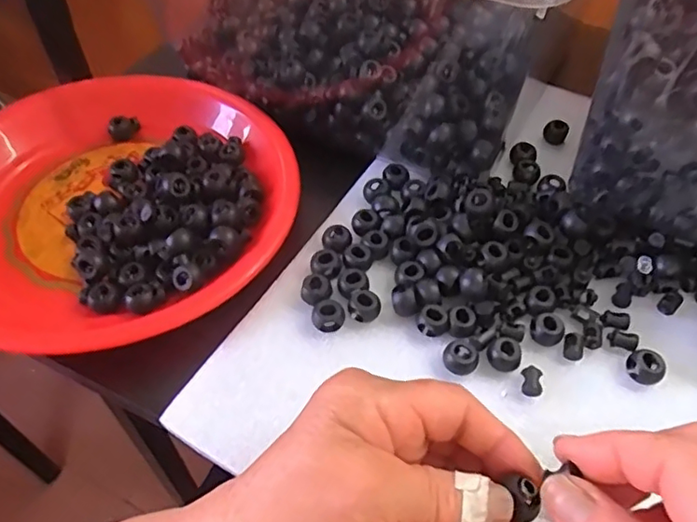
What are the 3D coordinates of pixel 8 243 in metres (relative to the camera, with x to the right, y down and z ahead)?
(-0.209, -0.011, 0.355)

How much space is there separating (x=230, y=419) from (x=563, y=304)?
189mm

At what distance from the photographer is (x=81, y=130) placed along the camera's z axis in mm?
416

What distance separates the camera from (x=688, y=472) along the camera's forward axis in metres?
0.173

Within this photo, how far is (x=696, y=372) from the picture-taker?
30.0 centimetres

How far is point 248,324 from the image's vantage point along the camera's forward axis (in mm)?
315

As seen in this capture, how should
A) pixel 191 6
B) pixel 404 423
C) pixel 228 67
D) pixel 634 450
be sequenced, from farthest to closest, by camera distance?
pixel 191 6
pixel 228 67
pixel 404 423
pixel 634 450

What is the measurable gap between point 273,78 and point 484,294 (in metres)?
0.206

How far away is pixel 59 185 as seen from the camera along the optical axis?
386mm

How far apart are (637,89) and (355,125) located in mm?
170

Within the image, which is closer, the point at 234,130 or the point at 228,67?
the point at 234,130

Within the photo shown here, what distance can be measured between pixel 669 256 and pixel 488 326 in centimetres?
11.9

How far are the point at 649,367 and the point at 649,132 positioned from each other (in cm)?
12.3

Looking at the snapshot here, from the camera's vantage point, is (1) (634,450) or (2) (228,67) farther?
(2) (228,67)

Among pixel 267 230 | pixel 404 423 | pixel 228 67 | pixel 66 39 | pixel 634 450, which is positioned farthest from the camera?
pixel 66 39

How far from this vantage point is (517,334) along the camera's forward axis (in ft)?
1.006

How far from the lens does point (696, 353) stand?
1.007ft

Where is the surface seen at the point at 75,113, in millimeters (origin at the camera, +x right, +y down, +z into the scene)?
(-197, -106, 415)

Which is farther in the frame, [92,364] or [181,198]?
[181,198]

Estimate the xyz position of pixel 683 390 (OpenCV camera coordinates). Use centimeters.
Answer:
(16.9, 6.5, 29.2)

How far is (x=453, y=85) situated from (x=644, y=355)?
8.02 inches

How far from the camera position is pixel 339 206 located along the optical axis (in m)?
0.374

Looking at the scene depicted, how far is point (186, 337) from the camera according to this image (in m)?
0.300
